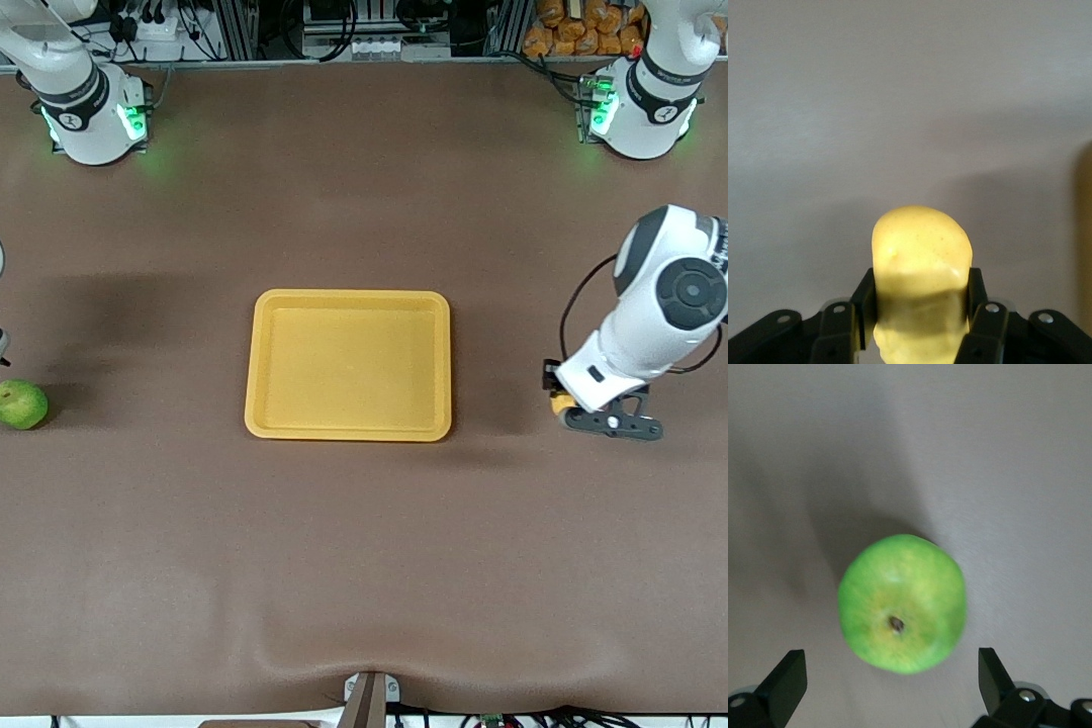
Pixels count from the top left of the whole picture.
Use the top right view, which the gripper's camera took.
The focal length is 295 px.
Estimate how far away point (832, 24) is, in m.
0.232
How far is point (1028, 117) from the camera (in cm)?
25.4
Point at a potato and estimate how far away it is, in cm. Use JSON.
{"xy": [921, 254], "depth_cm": 13.6}
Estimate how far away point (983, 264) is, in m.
0.276
